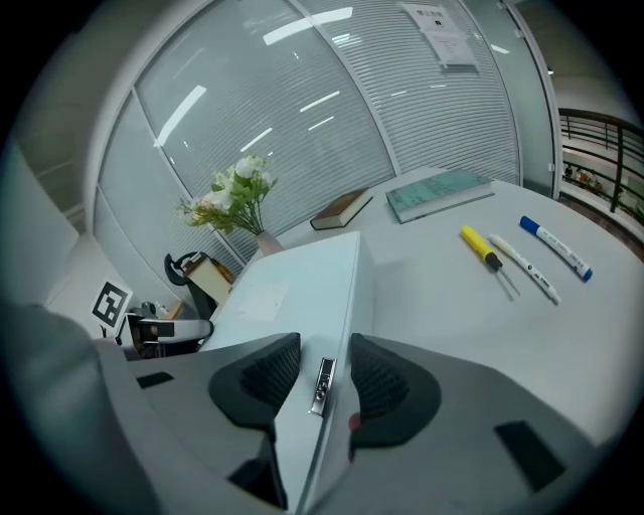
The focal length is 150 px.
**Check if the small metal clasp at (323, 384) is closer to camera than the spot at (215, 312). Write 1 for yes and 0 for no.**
1

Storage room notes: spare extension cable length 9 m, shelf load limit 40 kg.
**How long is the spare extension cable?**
9 m

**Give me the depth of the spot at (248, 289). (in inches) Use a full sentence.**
The image puts the spot at (248, 289) at a depth of 7.9 inches.

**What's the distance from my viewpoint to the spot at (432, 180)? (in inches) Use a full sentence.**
The camera is separated from the spot at (432, 180) by 14.1 inches.

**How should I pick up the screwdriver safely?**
Hold it by its yellow handle and keep the metal tip pointed away from you.

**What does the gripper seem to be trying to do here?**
It seems to be reaching for the clasp on the pale case, perhaps to open or close it.

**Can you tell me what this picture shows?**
A gripper is poised around the metal clasp of a pale case on a white table, with books, flowers, markers and a screwdriver nearby and glass partitions behind.

